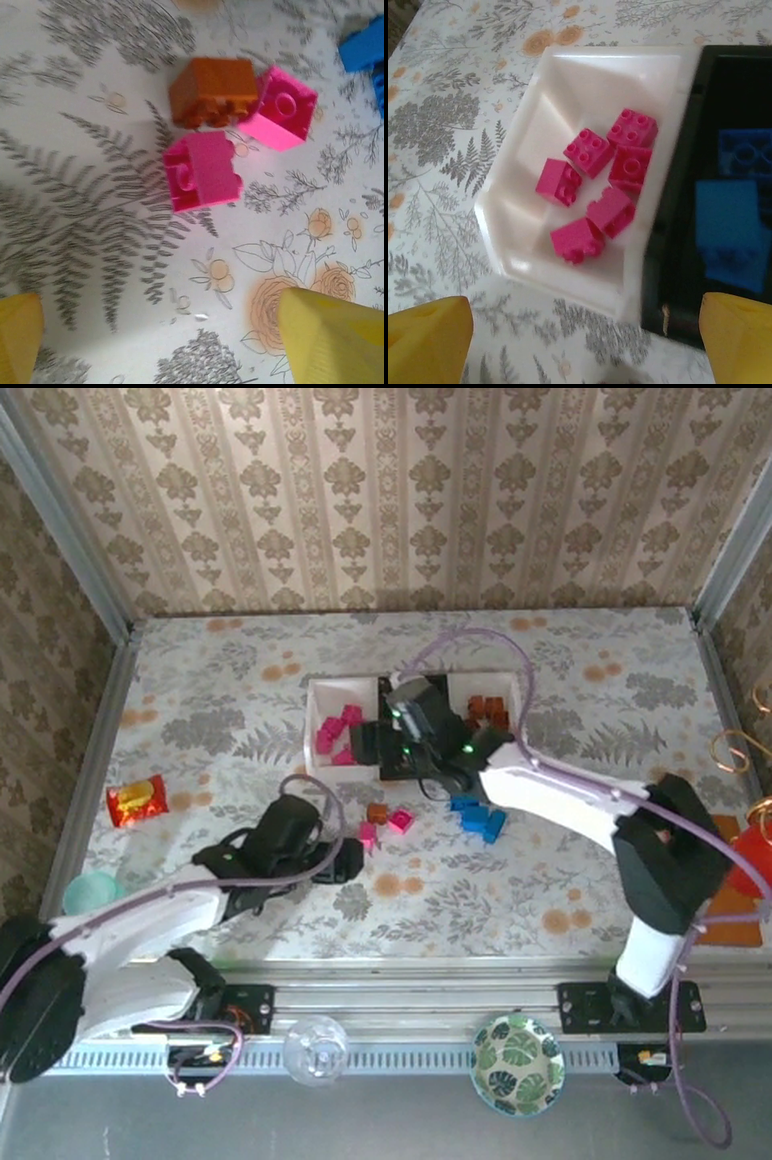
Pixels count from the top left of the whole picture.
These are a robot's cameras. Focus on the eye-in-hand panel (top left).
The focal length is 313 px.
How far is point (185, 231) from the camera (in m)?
0.156
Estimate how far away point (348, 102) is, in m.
0.207
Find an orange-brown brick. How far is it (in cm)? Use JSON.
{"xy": [214, 90], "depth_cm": 13.7}
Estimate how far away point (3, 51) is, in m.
0.142
